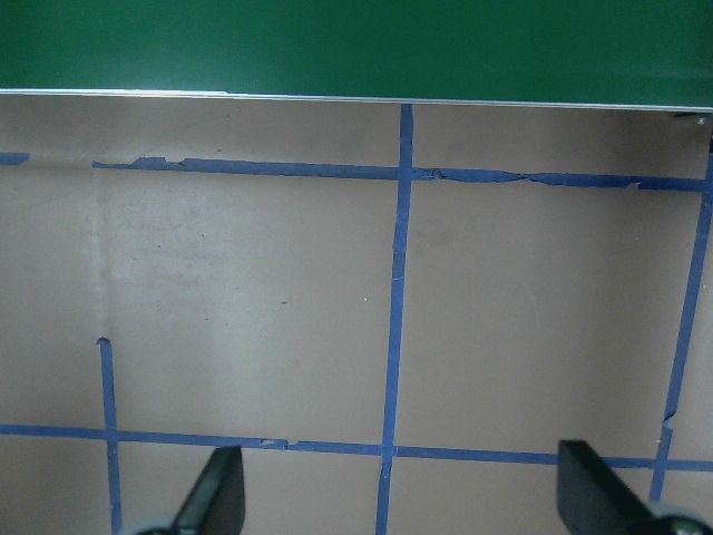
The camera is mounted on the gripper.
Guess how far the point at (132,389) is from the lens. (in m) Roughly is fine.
Approx. 0.45 m
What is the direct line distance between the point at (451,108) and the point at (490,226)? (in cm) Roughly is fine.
Approx. 10 cm
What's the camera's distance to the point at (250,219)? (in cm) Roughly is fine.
Approx. 42 cm
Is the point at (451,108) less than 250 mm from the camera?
No
